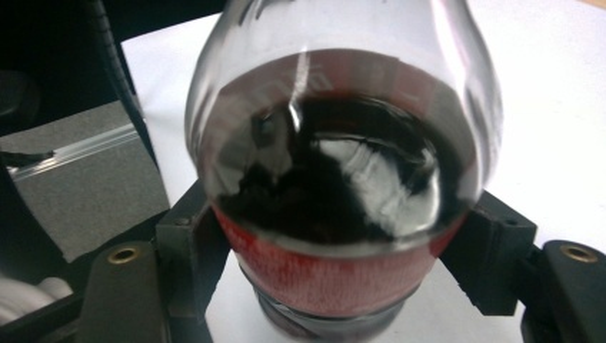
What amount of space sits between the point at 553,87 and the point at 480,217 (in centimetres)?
27.6

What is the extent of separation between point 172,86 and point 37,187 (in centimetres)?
120.1

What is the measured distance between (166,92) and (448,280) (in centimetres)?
29.4

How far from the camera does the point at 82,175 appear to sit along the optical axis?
116.9 cm

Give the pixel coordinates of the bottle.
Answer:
(336, 165)

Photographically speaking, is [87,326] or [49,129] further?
[49,129]

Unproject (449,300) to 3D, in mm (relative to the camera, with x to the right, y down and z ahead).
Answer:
(79, 70, 167)

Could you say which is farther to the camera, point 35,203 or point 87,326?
point 35,203

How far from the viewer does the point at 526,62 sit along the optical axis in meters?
0.298

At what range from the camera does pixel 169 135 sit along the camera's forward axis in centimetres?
27.1

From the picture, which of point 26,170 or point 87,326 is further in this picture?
point 26,170

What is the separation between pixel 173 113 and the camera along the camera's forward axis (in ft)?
0.949

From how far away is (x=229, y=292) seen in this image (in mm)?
180

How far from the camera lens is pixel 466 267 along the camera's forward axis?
8.1 centimetres

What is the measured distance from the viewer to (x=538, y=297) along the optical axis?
0.064m

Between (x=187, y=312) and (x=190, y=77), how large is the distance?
0.980 ft

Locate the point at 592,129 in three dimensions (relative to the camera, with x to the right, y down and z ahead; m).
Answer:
(0.222, -0.032, 0.236)

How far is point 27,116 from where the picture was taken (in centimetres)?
27.9
